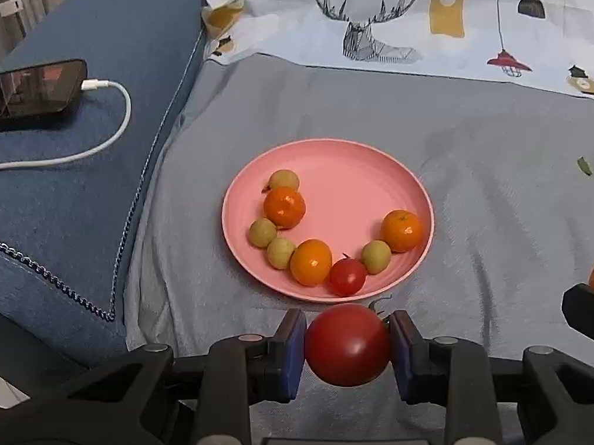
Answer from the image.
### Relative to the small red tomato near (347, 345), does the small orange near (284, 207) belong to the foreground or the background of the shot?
The background

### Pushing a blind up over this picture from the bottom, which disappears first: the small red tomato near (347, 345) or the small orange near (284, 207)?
The small red tomato

